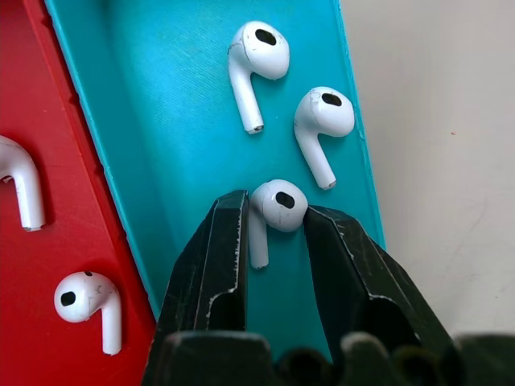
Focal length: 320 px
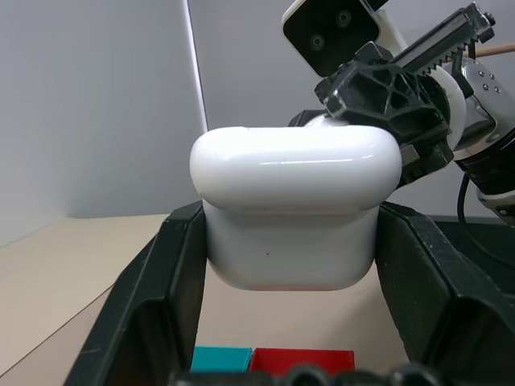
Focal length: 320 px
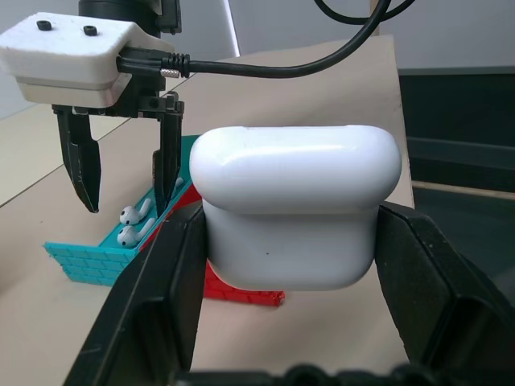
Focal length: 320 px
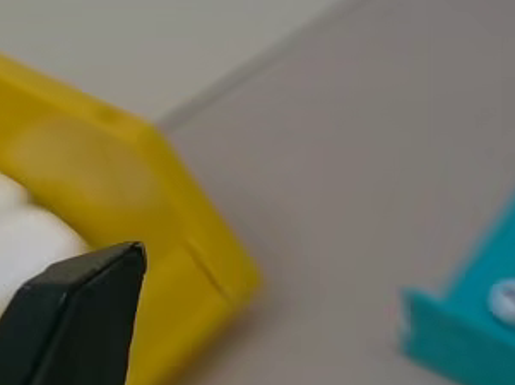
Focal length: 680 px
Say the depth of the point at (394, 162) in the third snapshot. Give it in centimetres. about 7.0 centimetres
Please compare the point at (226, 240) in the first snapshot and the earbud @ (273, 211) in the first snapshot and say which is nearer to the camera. the point at (226, 240) in the first snapshot
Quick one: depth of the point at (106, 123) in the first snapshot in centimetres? about 8.3 centimetres
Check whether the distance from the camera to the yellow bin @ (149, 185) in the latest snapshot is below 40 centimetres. yes
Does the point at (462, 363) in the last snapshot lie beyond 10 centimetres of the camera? yes
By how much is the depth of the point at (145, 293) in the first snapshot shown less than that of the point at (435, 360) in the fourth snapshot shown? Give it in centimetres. 11.0 centimetres
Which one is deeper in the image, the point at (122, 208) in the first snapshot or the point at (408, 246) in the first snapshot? the point at (408, 246) in the first snapshot
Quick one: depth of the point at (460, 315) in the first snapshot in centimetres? about 12.7 centimetres
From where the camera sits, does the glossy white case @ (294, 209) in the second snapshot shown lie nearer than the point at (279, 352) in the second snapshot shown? yes
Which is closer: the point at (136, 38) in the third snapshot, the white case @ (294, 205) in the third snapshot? the white case @ (294, 205) in the third snapshot
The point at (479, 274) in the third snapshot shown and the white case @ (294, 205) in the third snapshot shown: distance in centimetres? about 3.9 centimetres
